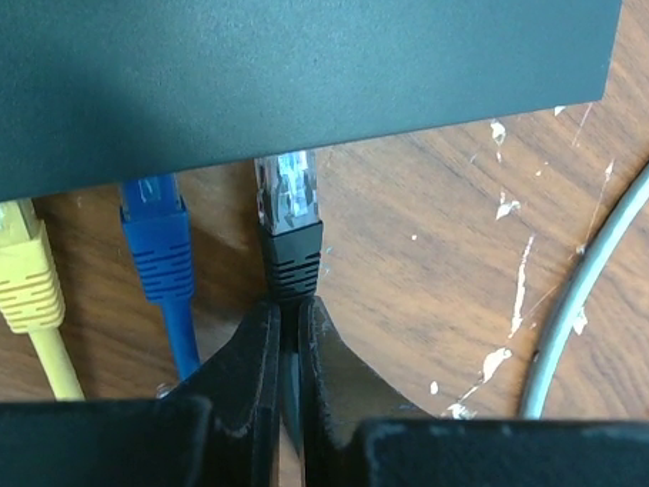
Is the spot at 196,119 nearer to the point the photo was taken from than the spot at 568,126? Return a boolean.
true
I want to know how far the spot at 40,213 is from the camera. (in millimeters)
118 mm
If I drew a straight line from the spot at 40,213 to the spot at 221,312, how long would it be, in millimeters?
51 mm
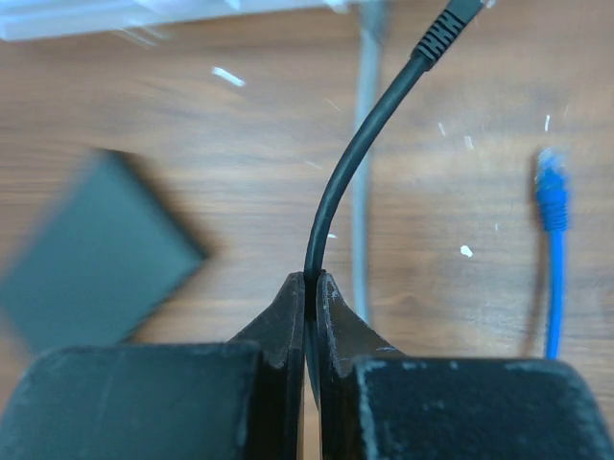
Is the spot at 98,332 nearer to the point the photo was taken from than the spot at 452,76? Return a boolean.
false
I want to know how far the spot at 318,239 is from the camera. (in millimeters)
133 mm
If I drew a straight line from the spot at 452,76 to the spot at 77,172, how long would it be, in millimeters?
269 mm
